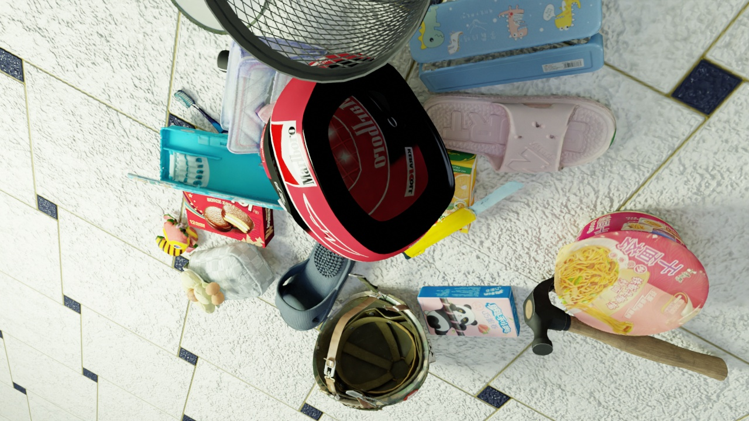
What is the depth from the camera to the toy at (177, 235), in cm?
102.2
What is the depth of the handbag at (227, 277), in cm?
98.1
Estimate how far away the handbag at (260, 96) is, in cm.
72.4
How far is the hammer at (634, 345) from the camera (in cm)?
77.4
